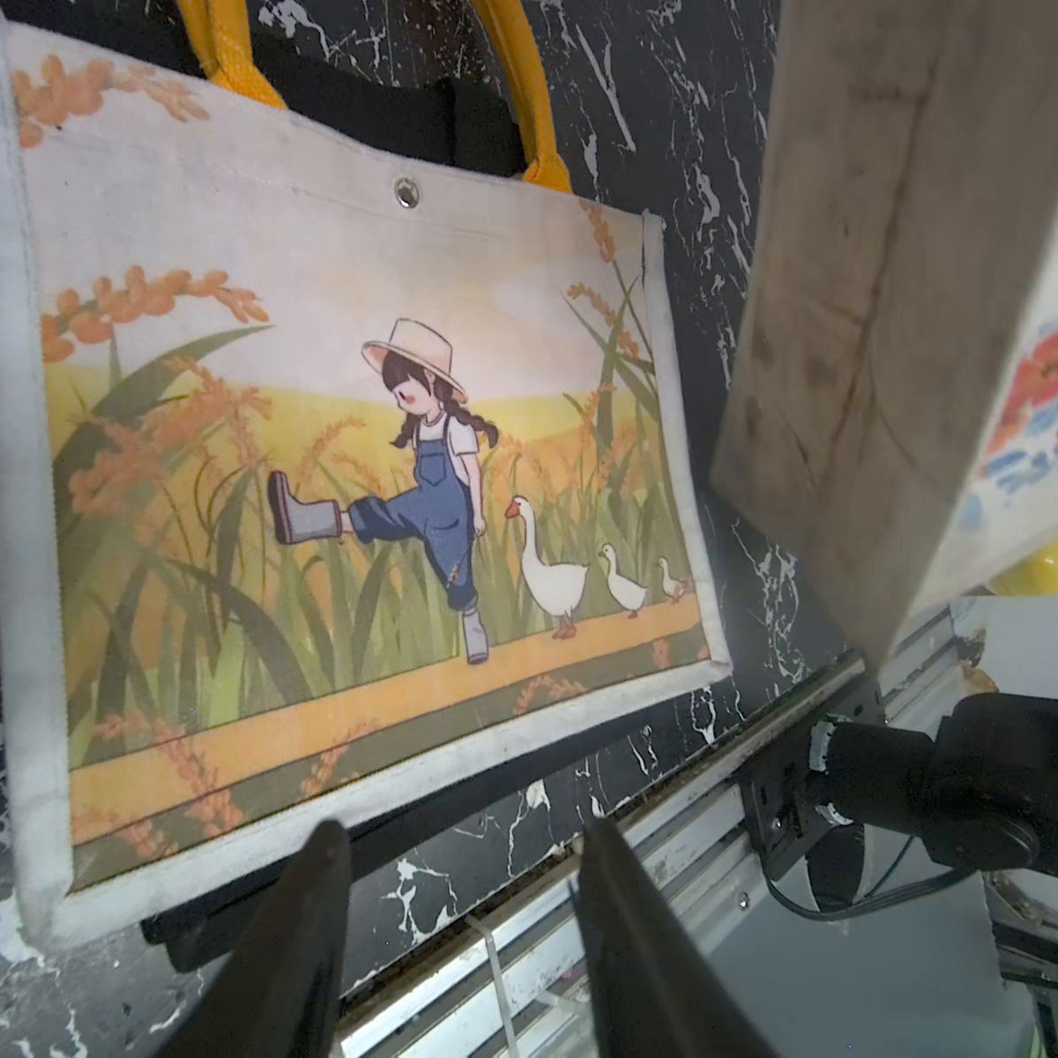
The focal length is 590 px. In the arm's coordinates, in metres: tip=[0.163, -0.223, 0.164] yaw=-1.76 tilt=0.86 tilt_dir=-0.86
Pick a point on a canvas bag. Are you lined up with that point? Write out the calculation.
Canvas bag: pixel (243, 685)
Where the gripper would land if lowered straight down: (246, 731)
Gap right in the picture ≈ -0.002 m
Gap up in the picture ≈ 0.014 m
Picture right, in the arm's axes = (cos(yaw), sin(yaw)) = (cos(-1.76), sin(-1.76)) = (-0.188, -0.982)
Picture up, in the arm's axes = (-sin(yaw), cos(yaw)) = (0.982, -0.188)
Move = gap right × picture right + gap up × picture up = -0.002 × (-0.188, -0.982) + 0.014 × (0.982, -0.188) = (0.014, -0.001) m
Goal = tip + move = (0.163, -0.223) + (0.014, -0.001) = (0.177, -0.224) m
Distance to move = √(0.014² + (-0.001)²) = 0.014 m
Lined up (within 0.02 m)? 0.014 < 0.02, so yes
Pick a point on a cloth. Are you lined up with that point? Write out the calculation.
Cloth: pixel (431, 512)
Where the gripper would land if lowered straight down: (246, 731)
Gap right in the picture ≈ 0.072 m
Gap up in the picture ≈ 0.077 m
Picture right, in the arm's axes = (cos(yaw), sin(yaw)) = (cos(-1.76), sin(-1.76)) = (-0.188, -0.982)
Picture up, in the arm's axes = (-sin(yaw), cos(yaw)) = (0.982, -0.188)
Move = gap right × picture right + gap up × picture up = 0.072 × (-0.188, -0.982) + 0.077 × (0.982, -0.188) = (0.062, -0.085) m
Goal = tip + move = (0.163, -0.223) + (0.062, -0.085) = (0.225, -0.308) m
Distance to move = √(0.062² + (-0.085)²) = 0.105 m
Lined up (within 0.02 m)? 0.105 ≥ 0.02, so no
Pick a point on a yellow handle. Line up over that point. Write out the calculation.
Yellow handle: pixel (243, 82)
Where the gripper would land if lowered straight down: (246, 731)
Gap right in the picture ≈ -0.018 m
Gap up in the picture ≈ 0.209 m
Picture right, in the arm's axes = (cos(yaw), sin(yaw)) = (cos(-1.76), sin(-1.76)) = (-0.188, -0.982)
Picture up, in the arm's axes = (-sin(yaw), cos(yaw)) = (0.982, -0.188)
Move = gap right × picture right + gap up × picture up = -0.018 × (-0.188, -0.982) + 0.209 × (0.982, -0.188) = (0.209, -0.022) m
Goal = tip + move = (0.163, -0.223) + (0.209, -0.022) = (0.372, -0.245) m
Distance to move = √(0.209² + (-0.022)²) = 0.210 m
Lined up before moving (within 0.02 m)? 0.210 ≥ 0.02, so no
